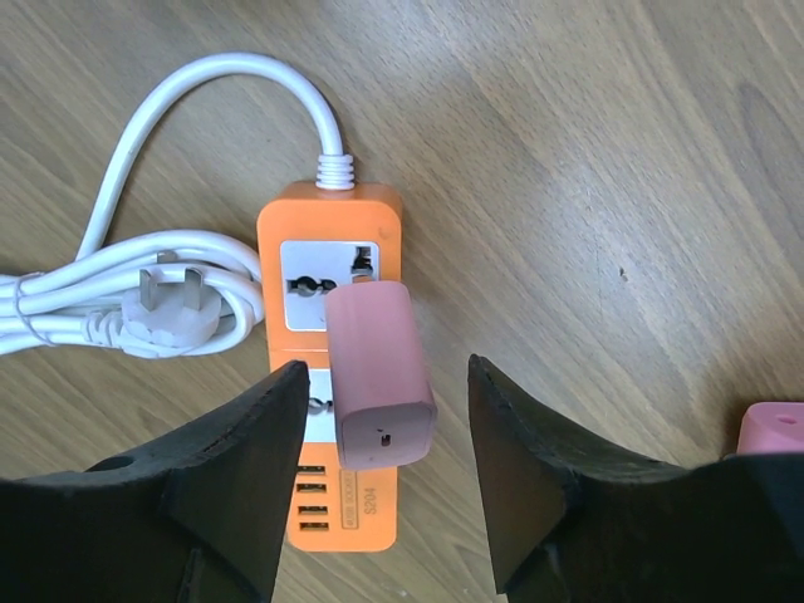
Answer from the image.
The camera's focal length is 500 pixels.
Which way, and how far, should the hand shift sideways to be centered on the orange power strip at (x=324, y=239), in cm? My estimate is 2.1 cm to the left.
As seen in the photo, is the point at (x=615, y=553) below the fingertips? Yes.
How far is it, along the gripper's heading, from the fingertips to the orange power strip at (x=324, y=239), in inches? It's 1.7 in.
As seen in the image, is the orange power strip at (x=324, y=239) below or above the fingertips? The orange power strip at (x=324, y=239) appears above the fingertips in the image.
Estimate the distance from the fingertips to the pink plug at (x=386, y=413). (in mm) The fingertips are 18 mm from the pink plug at (x=386, y=413).
